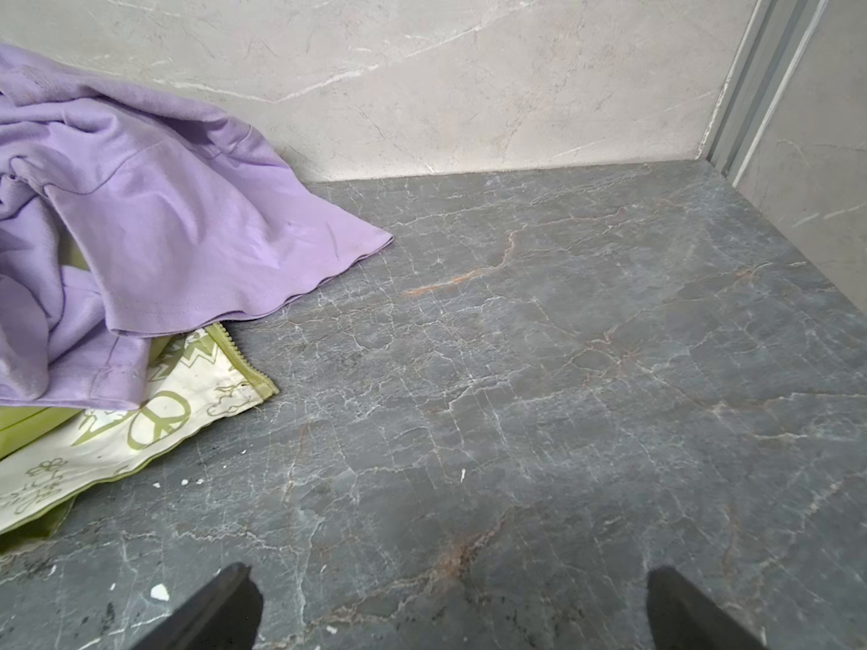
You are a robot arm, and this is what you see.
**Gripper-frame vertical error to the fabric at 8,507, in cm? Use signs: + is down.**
4.3

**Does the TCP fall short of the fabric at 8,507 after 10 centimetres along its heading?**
nope

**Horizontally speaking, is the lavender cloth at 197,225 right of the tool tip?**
nope

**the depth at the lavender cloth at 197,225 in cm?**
27.7

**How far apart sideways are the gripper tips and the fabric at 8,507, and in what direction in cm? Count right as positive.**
-18.7

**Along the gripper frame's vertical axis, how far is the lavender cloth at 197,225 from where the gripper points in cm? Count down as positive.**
-3.8

